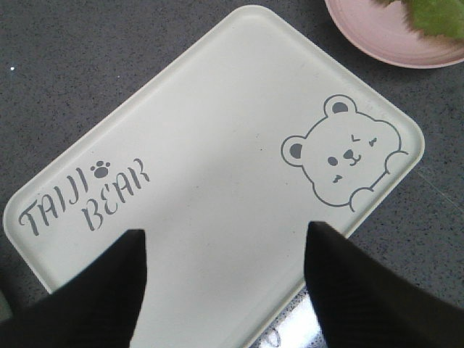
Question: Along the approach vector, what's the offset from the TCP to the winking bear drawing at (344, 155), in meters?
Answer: 0.247

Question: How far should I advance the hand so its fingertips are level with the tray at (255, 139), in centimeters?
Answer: 26.6

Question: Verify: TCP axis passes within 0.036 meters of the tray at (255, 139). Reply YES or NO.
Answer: NO

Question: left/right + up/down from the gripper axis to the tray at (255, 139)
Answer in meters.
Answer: right: 0.039 and down: 0.052

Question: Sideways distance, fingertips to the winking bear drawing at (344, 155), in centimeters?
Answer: right: 13.0

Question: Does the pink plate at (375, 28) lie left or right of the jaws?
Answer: right

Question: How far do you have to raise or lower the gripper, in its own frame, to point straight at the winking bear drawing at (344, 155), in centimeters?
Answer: down: 6.4

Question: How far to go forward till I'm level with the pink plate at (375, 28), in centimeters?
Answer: 33.8

